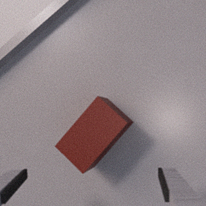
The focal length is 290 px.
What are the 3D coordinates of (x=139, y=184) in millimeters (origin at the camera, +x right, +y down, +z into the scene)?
(23, 50, 177)

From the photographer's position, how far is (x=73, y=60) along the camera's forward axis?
7.55 inches

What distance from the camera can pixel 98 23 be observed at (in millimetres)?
188

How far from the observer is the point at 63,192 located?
0.189 metres

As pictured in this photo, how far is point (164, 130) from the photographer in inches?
6.85

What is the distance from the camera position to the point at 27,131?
19.8cm

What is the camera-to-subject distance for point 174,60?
17.4 centimetres

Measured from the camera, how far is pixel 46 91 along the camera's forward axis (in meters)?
0.196

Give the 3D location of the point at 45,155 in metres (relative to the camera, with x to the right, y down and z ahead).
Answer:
(-0.037, 0.034, 0.194)

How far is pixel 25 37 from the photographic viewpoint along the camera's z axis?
0.193m

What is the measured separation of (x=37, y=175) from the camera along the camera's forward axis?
0.195m
